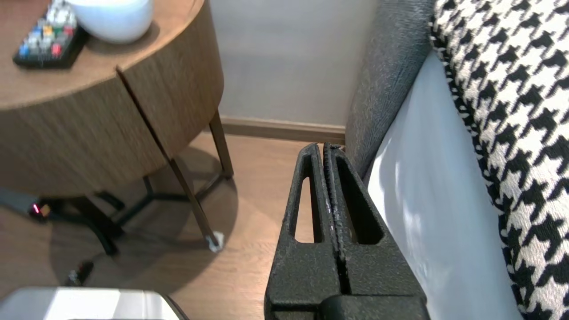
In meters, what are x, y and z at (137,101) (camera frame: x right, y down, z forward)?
(-0.163, -0.065, 0.313)

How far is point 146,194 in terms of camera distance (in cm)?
81.3

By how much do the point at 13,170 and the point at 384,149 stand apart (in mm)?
470

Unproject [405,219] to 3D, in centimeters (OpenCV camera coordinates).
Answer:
(14.7, 7.2, 35.3)

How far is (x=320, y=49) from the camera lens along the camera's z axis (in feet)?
2.11

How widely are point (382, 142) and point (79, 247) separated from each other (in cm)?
78.1

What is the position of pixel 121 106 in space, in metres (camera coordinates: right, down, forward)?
(-0.176, -0.059, 0.304)

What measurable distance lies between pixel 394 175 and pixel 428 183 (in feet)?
0.28

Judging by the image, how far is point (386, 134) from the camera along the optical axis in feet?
1.48

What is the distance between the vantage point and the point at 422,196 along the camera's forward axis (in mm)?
319

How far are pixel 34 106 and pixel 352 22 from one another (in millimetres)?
539

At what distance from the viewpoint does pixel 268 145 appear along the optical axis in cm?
93.2

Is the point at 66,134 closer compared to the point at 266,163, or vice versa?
the point at 66,134

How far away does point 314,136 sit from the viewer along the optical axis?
91.2 cm

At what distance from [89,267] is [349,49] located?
80.3 cm

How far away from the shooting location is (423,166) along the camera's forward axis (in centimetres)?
32.2

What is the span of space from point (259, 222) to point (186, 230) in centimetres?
19.7

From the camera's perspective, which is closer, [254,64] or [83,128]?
[83,128]

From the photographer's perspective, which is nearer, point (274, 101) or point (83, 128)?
point (83, 128)

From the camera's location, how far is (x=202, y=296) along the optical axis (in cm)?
66.1

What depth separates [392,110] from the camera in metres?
0.41
